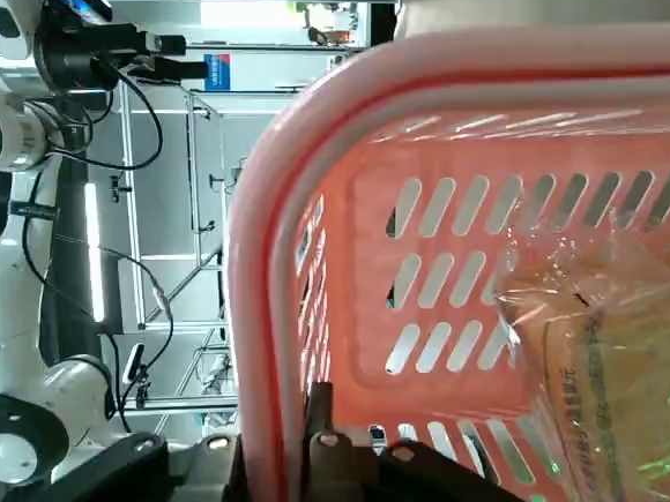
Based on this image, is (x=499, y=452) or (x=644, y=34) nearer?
(x=644, y=34)

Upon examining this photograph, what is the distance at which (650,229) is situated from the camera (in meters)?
0.25

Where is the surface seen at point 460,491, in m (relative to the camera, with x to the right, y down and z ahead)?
(0.025, 0.049, 0.091)

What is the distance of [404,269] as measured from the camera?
0.25 metres

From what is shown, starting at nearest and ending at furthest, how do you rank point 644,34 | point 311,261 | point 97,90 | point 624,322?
point 644,34, point 311,261, point 624,322, point 97,90

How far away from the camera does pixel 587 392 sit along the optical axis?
226 millimetres

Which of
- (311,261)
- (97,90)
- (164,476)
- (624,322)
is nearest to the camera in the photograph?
(164,476)

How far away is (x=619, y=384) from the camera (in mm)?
223

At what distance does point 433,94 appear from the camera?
0.08 m

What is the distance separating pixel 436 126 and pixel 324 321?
114 millimetres

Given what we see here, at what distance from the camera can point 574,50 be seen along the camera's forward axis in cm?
7.9

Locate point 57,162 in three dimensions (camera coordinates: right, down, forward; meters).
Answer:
(-0.447, -0.143, 0.710)

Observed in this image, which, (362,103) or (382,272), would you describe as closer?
(362,103)

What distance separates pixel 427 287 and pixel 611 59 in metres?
0.18

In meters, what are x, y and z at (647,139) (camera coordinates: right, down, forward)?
(0.164, -0.059, 0.233)

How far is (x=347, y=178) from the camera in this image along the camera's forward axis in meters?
0.23

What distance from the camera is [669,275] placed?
248 mm

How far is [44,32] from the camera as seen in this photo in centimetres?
57.6

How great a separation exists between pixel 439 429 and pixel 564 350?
7.9 cm

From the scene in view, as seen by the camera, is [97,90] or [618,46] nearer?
[618,46]

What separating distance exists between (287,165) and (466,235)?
180mm

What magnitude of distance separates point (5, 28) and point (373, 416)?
2.095ft

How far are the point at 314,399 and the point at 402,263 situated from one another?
0.12 meters
